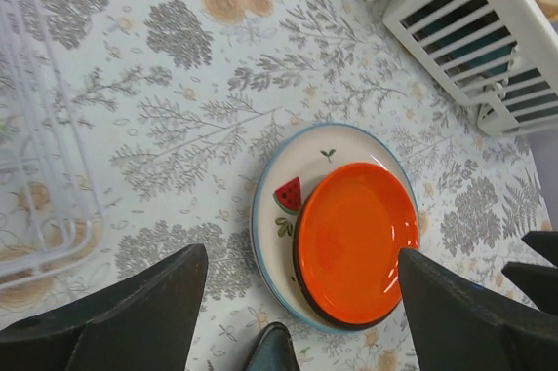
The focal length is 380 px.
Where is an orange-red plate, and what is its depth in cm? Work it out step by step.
Location: (358, 216)
Opposite edges: (330, 319), (379, 166)
Size in pixels = √((379 − 330)² + (319 − 166)²) = 161 px
Real size ≈ 15.0 cm
Depth = focal length × real size ÷ size in pixels = 380 × 15.0 ÷ 161 = 35.4 cm
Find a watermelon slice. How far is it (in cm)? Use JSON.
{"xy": [287, 196], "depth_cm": 35.3}
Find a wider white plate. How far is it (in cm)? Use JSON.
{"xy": [324, 147], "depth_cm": 38.1}
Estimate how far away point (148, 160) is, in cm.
30.7
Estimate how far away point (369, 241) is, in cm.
37.9
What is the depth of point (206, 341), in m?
0.316
